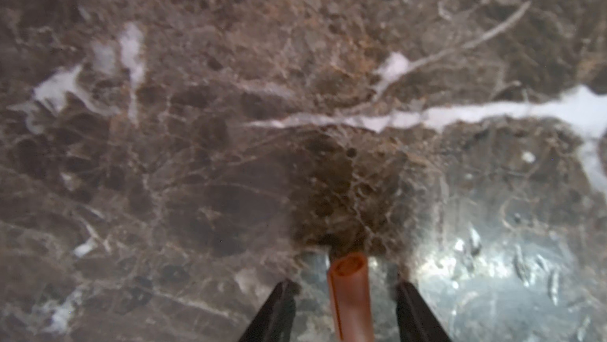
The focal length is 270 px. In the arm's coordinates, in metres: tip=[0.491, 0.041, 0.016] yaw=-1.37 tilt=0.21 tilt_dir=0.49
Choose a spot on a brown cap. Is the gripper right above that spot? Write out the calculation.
Brown cap: at (351, 315)
Spot straight below the gripper: (340, 299)
Offset right in the picture ≈ 0.004 m
Offset up in the picture ≈ -0.001 m
Picture right, in the arm's axes = (cos(yaw), sin(yaw)) = (cos(-1.37), sin(-1.37)) = (0.199, -0.980)
Picture up, in the arm's axes = (-sin(yaw), cos(yaw)) = (0.980, 0.199)
Move = offset right * picture right + offset up * picture up = 0.004 * (0.199, -0.980) + (-0.001) * (0.980, 0.199) = (0.000, -0.004) m
New position = tip + move = (0.491, 0.041) + (0.000, -0.004) = (0.491, 0.037) m
Distance to move = sqrt(0.000^2 + (-0.004)^2) = 0.004 m
Lined up (within 0.02 m)? 0.004 < 0.02, so yes
